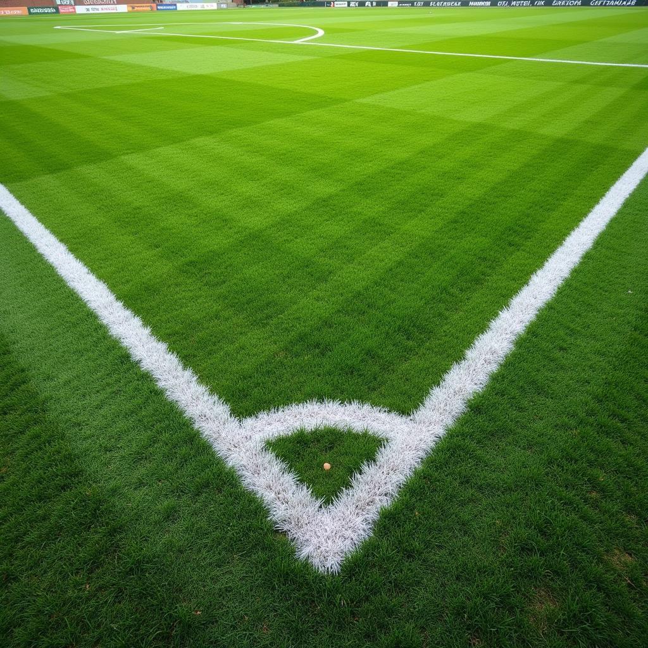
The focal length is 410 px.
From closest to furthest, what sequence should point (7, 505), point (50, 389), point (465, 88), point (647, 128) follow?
point (7, 505), point (50, 389), point (647, 128), point (465, 88)

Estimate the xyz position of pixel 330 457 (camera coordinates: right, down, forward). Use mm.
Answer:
(38, 756, 2332)

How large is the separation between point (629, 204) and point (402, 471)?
489 cm

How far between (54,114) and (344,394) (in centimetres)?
947

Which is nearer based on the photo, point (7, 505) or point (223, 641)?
point (223, 641)

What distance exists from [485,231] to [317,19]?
3265cm

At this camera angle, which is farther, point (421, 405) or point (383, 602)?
point (421, 405)

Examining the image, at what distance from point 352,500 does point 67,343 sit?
2438mm

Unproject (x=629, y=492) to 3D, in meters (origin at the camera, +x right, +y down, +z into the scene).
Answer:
(1.57, 0.86, 2.12)

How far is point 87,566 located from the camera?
1.88 metres

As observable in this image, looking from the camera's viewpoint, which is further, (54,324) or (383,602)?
(54,324)

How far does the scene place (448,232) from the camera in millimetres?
4371

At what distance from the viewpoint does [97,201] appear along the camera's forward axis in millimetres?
5145

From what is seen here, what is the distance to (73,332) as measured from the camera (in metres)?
3.23

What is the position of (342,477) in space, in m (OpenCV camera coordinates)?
(0.10, 0.83, 2.23)

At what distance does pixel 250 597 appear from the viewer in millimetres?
1774

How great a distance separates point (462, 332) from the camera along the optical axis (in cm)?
315

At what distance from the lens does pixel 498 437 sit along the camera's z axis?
2406 millimetres

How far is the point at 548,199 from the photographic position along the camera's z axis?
16.5ft

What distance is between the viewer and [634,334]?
3125 millimetres

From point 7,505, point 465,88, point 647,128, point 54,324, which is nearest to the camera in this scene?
point 7,505

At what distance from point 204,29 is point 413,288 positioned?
2751 centimetres

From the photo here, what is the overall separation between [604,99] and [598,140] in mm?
3316
